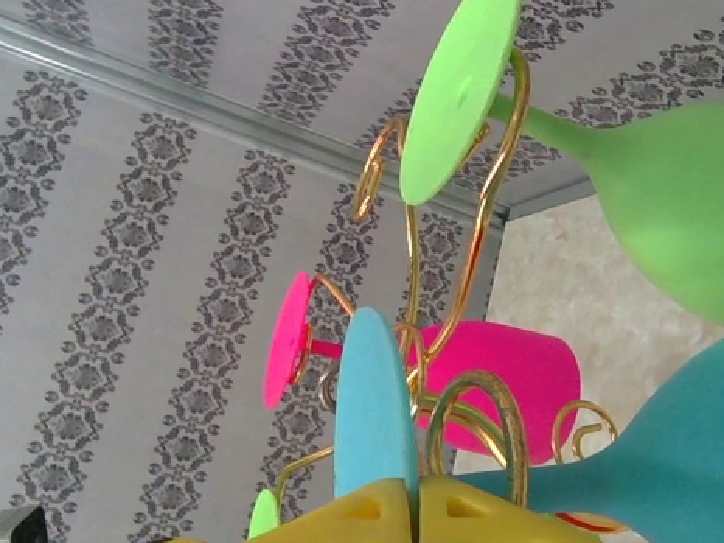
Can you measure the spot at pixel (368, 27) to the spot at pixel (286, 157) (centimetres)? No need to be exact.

31

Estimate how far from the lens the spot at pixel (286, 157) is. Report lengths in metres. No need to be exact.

0.85

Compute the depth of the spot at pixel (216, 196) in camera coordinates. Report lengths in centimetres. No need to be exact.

82

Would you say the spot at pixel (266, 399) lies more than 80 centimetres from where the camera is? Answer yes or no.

no

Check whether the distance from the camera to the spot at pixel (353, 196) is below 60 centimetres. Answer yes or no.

no

